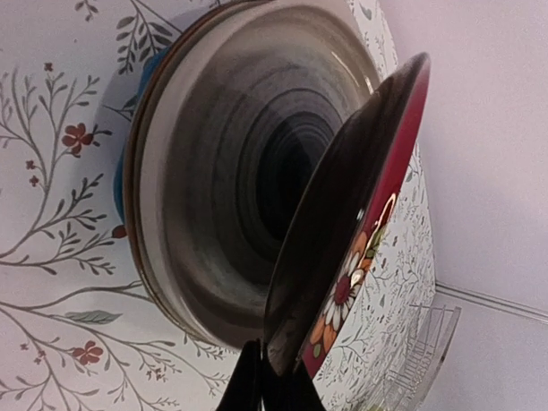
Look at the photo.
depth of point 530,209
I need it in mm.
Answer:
404 mm
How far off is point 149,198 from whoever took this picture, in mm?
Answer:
91 mm
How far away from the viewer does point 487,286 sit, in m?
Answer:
0.736 m
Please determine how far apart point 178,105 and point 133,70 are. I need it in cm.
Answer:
5.5 cm
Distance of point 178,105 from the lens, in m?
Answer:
0.087 m
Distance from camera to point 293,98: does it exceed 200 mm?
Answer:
no
